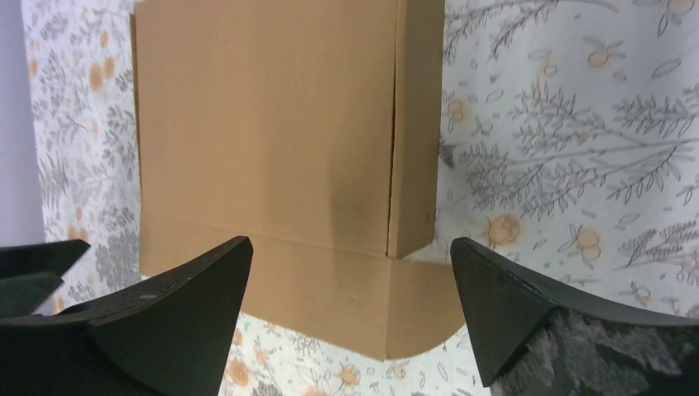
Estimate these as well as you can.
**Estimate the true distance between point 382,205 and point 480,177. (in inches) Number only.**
3.0

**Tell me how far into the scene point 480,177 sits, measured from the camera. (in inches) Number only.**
8.9

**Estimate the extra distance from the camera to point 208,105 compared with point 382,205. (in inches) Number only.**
2.7

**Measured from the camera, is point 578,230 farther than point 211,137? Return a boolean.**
false

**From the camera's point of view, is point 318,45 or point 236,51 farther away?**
point 236,51

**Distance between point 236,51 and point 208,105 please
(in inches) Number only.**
1.8

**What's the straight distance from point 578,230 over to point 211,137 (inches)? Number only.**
9.8

